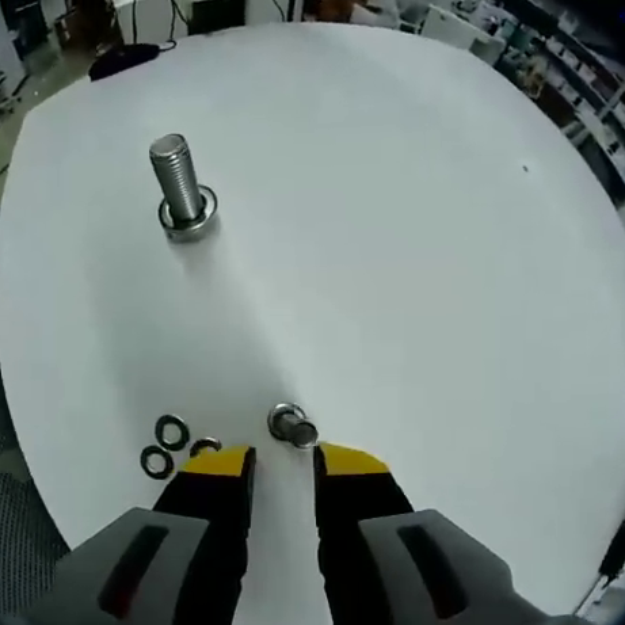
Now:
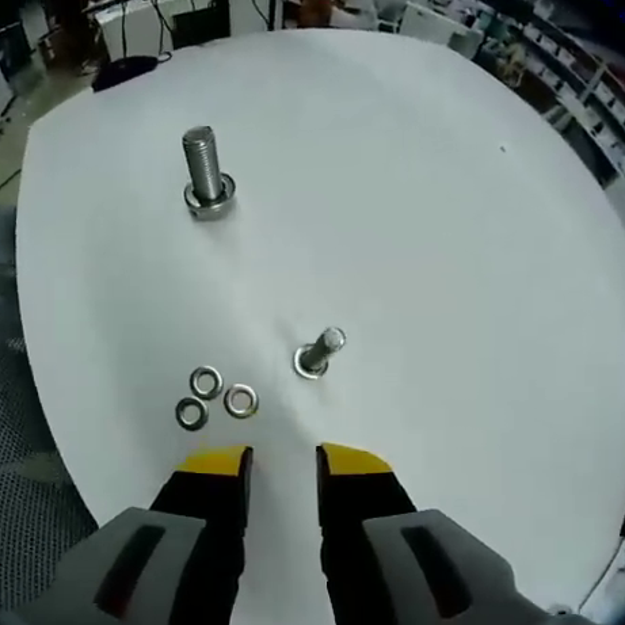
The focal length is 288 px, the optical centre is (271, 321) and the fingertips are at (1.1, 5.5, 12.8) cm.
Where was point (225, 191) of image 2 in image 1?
[205, 209]
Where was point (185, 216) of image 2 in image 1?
[160, 235]
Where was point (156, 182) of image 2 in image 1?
[140, 188]
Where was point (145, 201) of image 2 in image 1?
[121, 213]
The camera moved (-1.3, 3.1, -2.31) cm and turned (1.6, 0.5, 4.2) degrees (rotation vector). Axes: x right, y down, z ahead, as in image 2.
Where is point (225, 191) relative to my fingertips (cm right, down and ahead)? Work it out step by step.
Same point in image 1: (205, 209)
Lens distortion: too large to triangulate
Depth ≈ 18.3 cm
Right of the camera ≈ -3.2 cm
Down from the camera ≈ -9.0 cm
From the fingertips = (right, down, depth) - fingertips = (-3.2, -9.0, 18.3) - (1.1, 5.5, 12.8) = (-4.3, -14.5, 5.5) cm
Between the fingers? no
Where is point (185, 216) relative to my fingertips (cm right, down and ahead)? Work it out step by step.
Same point in image 1: (160, 235)
Lens distortion: too large to triangulate
Depth ≈ 19.7 cm
Right of the camera ≈ -6.4 cm
Down from the camera ≈ -7.8 cm
From the fingertips = (right, down, depth) - fingertips = (-6.4, -7.8, 19.7) - (1.1, 5.5, 12.8) = (-7.5, -13.3, 6.9) cm
Between the fingers? no
